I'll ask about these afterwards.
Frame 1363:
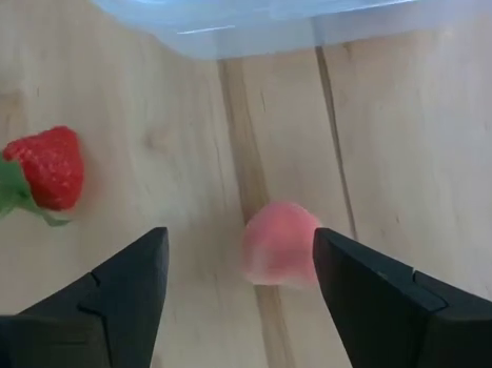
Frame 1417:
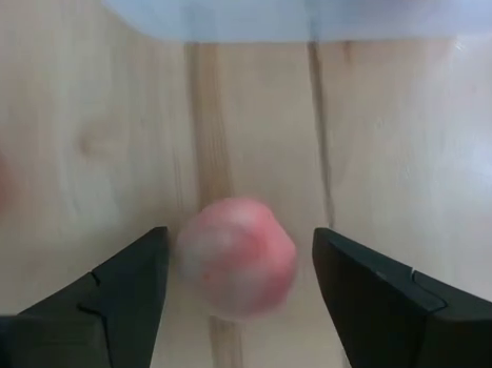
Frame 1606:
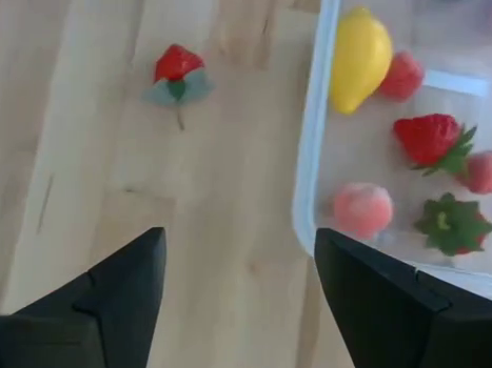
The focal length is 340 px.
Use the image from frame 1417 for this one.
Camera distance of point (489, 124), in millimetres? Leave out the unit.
136
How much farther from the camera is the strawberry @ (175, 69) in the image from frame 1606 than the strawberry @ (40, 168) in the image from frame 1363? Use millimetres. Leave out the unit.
76
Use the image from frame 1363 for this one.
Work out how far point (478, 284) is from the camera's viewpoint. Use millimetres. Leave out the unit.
150
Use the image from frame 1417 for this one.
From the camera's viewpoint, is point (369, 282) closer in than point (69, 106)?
Yep.
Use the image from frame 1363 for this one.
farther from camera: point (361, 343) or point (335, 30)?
point (335, 30)
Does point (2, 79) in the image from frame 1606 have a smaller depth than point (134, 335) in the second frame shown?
Nope.
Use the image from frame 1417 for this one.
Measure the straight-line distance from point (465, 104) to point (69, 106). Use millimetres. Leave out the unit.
141
